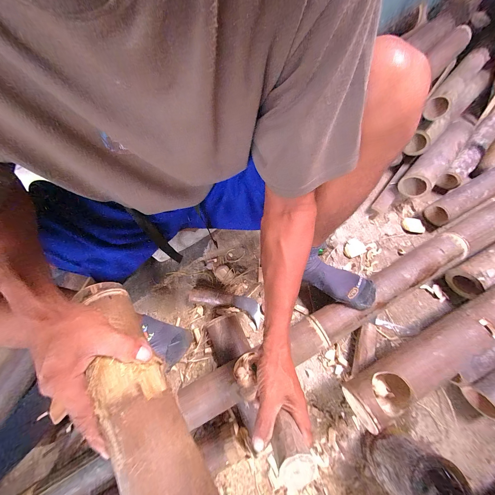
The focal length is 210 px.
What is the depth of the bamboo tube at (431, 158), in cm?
65.7
